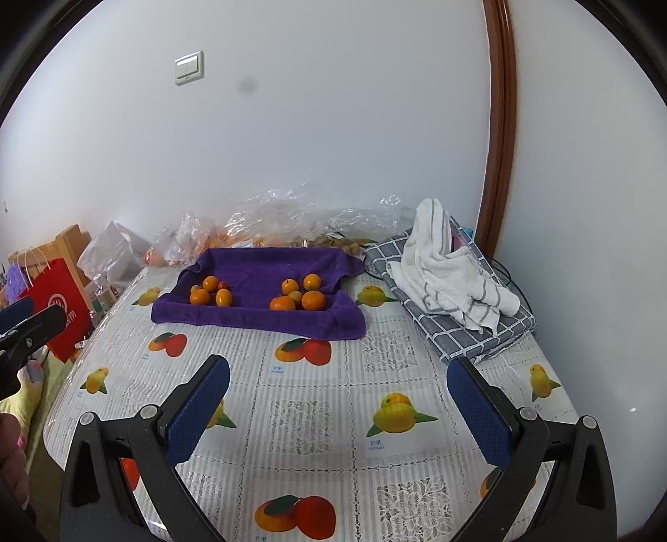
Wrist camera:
**What distance is point column 393, row 74 from the camera at, in millimetres?**
From where the picture was taken, point column 393, row 74 is about 444 mm away.

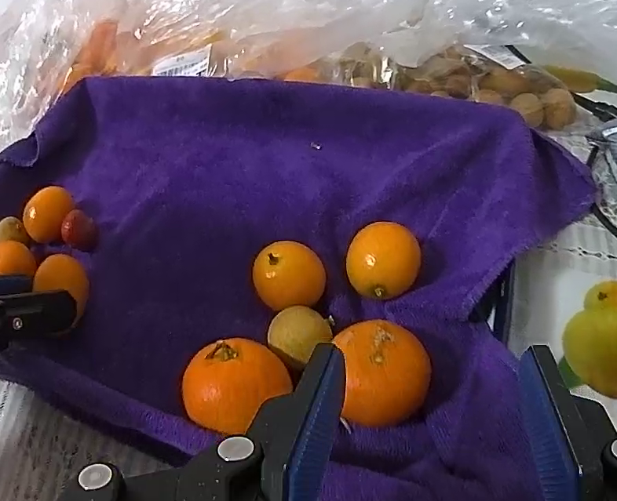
**What distance is point column 600, row 303 from the camera at, in millimetres?**
From where the picture was taken, point column 600, row 303 is about 198 mm away.

